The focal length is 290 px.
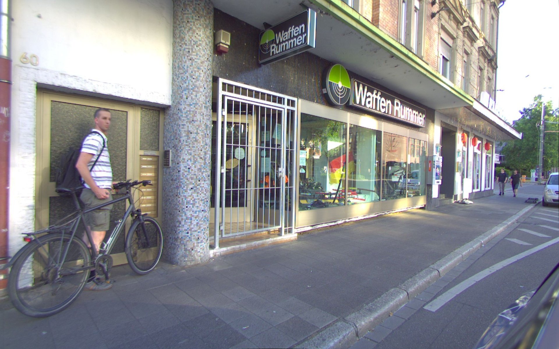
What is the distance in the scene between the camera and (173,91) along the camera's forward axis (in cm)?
420

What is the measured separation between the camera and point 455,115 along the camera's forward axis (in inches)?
481

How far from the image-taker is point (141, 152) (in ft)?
13.7

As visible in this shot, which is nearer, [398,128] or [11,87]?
[11,87]

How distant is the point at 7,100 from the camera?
9.47ft

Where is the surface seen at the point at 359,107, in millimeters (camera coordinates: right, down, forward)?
(2120, -1549, 7300)

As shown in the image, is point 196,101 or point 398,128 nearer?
point 196,101

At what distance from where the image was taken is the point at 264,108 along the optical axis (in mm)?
5887

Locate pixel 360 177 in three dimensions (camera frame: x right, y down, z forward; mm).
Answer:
(2485, 185, 8468)

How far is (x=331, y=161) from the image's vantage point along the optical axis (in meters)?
7.80

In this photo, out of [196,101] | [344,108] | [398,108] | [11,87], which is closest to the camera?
[11,87]

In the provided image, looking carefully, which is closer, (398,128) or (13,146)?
(13,146)

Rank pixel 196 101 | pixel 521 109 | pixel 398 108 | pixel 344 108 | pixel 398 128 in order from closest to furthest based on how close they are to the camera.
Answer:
pixel 196 101
pixel 344 108
pixel 398 108
pixel 398 128
pixel 521 109

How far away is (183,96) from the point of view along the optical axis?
13.2 feet

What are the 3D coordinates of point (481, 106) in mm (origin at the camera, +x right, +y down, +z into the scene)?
(7758, -2359, 10896)

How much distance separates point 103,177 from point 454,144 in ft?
46.7

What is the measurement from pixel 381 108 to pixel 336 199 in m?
2.62

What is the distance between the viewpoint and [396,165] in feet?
34.8

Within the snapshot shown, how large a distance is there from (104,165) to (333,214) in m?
4.65

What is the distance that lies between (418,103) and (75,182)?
935 cm

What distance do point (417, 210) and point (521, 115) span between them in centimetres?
6633

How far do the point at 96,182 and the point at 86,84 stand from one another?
1229 millimetres

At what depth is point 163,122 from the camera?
14.4ft
